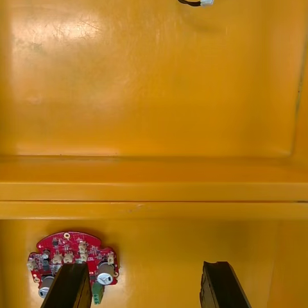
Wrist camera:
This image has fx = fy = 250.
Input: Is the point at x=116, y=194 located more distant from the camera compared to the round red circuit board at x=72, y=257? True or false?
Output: False
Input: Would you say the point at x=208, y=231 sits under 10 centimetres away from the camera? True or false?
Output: False
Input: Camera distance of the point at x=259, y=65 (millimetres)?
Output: 238
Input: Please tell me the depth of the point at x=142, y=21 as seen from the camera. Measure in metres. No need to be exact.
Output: 0.22
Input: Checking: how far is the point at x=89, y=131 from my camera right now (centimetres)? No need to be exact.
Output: 24
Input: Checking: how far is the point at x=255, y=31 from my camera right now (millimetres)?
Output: 231
